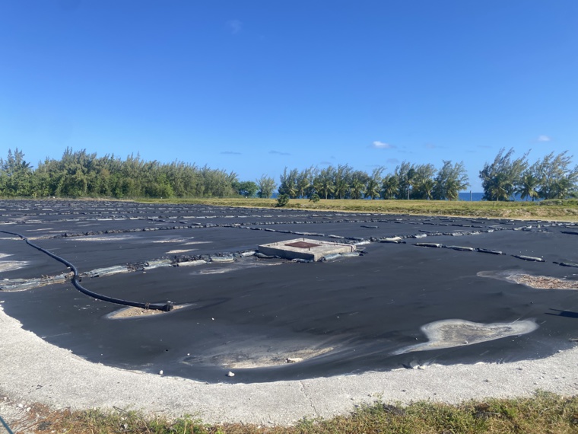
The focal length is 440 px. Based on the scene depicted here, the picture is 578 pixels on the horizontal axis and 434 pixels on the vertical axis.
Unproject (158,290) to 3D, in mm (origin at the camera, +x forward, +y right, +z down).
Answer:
(8766, -2612, 1470)

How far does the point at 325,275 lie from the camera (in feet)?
33.7

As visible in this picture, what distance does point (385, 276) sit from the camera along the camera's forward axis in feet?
33.6

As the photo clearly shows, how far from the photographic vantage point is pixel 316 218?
2952 cm

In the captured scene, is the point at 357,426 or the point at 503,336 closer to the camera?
the point at 357,426

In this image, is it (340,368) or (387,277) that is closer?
(340,368)

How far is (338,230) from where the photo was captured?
21.1 meters

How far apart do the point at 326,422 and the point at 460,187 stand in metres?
60.8

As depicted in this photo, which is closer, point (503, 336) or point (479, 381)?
point (479, 381)

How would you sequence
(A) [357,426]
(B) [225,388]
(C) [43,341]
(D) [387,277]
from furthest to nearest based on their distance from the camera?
(D) [387,277]
(C) [43,341]
(B) [225,388]
(A) [357,426]

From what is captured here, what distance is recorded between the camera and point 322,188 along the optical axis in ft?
229

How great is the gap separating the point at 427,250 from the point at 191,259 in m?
7.72

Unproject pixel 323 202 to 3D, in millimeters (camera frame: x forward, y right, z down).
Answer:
(50438, 3988, -1622)

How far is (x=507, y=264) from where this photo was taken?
12109mm

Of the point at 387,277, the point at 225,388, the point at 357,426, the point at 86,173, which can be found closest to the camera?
the point at 357,426

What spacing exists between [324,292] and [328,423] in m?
4.93

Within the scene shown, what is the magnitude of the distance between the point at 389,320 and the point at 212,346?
9.12ft

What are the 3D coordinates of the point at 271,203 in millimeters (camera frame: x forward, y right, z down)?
(48906, -1997, -1487)

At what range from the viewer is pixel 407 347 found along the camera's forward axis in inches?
224

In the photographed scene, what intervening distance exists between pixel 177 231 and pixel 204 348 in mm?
15185

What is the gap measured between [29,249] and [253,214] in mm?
19168

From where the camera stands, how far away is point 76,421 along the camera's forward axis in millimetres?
3750

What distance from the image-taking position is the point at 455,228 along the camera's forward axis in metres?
22.4
